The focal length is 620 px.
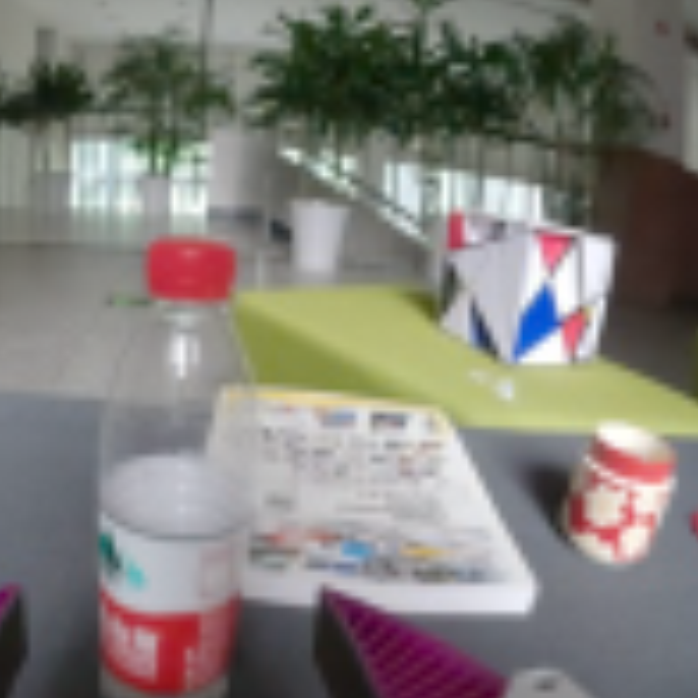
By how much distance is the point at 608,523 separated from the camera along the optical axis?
452mm

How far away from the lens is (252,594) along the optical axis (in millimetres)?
365

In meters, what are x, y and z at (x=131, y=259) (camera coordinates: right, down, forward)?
(-1.322, -0.563, 3.665)

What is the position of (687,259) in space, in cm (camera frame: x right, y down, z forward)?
(313.2, -77.5, 491.9)

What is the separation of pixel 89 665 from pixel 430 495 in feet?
1.008

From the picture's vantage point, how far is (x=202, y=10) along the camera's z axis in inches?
311.92

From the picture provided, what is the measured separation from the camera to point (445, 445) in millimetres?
606

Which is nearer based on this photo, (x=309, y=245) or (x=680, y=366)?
(x=680, y=366)

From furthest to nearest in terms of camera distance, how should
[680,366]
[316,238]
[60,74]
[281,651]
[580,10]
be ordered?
[580,10], [60,74], [316,238], [680,366], [281,651]

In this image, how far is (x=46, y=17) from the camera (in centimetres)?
787.6

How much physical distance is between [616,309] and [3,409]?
171.18 inches

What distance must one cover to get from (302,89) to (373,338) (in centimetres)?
294.8

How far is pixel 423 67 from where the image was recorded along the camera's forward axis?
3768mm

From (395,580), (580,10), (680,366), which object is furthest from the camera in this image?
(580,10)

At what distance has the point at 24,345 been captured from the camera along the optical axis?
6.298 feet

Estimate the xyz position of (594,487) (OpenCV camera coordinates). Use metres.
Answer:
(0.203, 0.105, 0.461)

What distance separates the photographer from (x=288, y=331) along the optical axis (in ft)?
3.453

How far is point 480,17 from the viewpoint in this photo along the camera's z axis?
23.523ft

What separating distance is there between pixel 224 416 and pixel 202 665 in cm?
11.7

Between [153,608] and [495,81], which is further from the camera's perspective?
[495,81]

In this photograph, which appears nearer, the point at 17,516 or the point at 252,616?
the point at 252,616

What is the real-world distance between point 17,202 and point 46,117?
2043 millimetres

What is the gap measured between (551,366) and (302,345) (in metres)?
0.411
